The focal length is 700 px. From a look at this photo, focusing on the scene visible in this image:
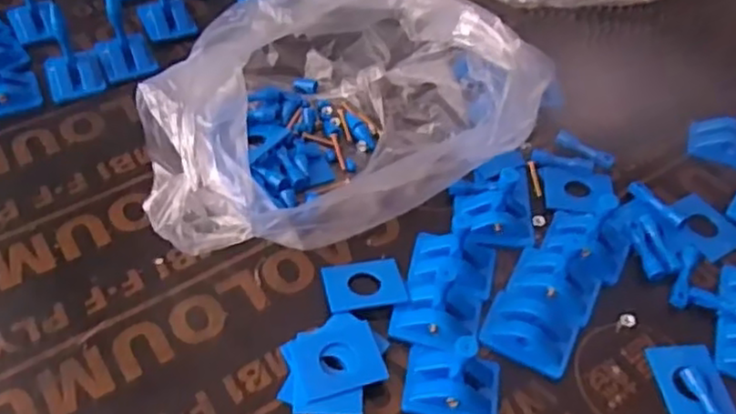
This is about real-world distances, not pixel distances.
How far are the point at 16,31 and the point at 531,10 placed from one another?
38.3cm

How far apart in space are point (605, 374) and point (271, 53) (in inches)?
11.25

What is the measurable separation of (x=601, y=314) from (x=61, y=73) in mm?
365

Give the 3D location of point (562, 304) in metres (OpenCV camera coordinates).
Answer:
(0.101, 0.050, 0.368)

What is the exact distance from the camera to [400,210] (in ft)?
1.331

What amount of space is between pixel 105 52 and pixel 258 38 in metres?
0.124

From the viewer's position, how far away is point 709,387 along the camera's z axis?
34.9cm

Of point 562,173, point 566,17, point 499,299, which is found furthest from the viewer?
point 566,17

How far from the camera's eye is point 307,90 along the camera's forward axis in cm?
46.8

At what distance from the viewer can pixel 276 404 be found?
13.03 inches

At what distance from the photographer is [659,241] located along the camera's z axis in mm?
402

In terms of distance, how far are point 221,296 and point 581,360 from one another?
0.186m

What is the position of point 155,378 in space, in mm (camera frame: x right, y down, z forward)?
(-102, 82, 333)

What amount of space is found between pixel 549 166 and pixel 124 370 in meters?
0.272

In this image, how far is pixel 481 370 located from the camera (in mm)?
344

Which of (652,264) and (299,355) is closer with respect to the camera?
(299,355)

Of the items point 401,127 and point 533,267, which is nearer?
point 533,267

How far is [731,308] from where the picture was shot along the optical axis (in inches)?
14.81

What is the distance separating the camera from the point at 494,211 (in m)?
0.396

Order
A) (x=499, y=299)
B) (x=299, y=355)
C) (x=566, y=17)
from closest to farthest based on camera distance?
(x=299, y=355), (x=499, y=299), (x=566, y=17)

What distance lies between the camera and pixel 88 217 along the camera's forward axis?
391 mm

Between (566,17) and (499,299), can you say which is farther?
(566,17)

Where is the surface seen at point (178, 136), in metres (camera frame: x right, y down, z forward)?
(-0.089, -0.033, 0.323)
